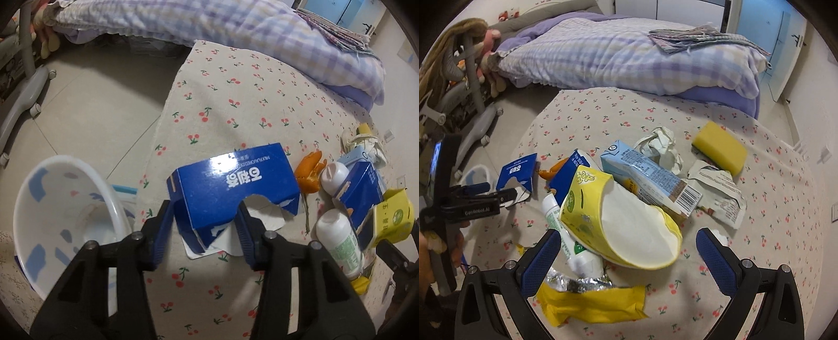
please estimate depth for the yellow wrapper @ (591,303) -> about 0.124 m
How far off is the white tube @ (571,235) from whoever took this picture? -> about 0.152 m
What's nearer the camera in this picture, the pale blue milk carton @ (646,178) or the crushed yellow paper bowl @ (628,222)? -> the crushed yellow paper bowl
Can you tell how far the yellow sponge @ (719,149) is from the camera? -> about 0.207 m
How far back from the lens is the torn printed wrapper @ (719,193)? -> about 0.191 m
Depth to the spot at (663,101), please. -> about 0.306 m
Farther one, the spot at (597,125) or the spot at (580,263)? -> the spot at (597,125)
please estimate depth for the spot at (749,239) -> about 0.178 m
